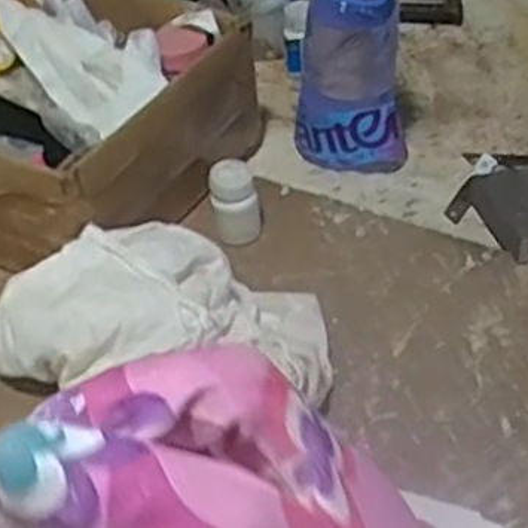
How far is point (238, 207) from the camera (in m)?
0.750
